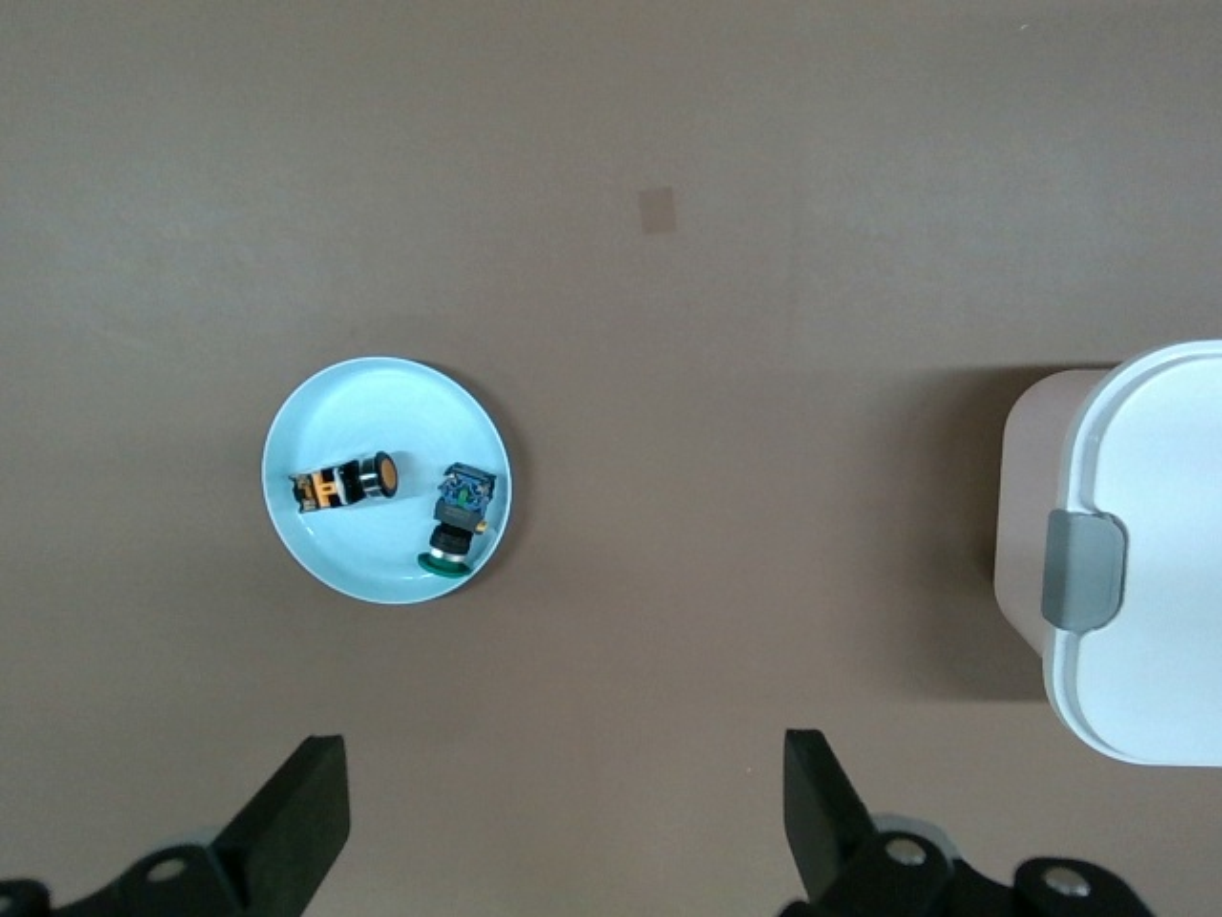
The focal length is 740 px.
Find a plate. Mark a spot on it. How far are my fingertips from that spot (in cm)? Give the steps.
Where the fingertips would meet: at (570, 746), depth ~ 16.4 cm
Plate: at (367, 405), depth ~ 54.5 cm
Forward = object depth - fingertip depth = 54.5 - 16.4 = 38.1 cm
Right of the fingertips ~ -17.4 cm
Down from the fingertips ~ -10.7 cm
Straight-line distance = sqrt(forward**2 + right**2 + down**2) = sqrt(38.1**2 + (-17.4)**2 + (-10.7)**2) = 43.2 cm
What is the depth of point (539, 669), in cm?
57.8
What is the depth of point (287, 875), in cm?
12.2
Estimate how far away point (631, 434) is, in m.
0.541
